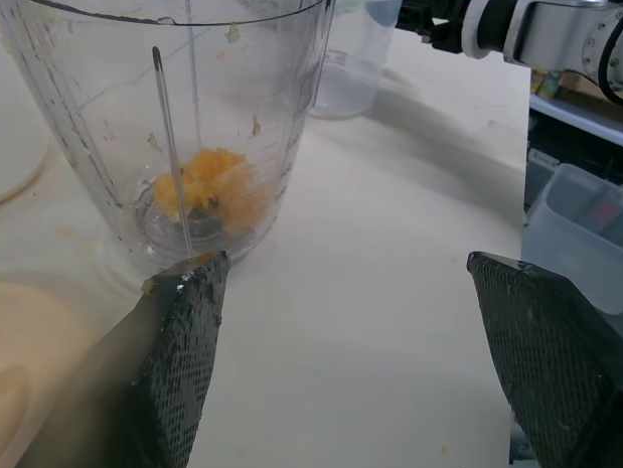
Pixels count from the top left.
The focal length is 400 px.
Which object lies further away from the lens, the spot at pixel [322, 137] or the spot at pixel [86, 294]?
the spot at pixel [322, 137]

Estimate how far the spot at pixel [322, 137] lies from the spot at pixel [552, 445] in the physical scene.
roughly 12.5 inches

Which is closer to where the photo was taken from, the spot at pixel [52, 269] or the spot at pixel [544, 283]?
the spot at pixel [544, 283]

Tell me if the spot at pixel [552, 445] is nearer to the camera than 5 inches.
yep

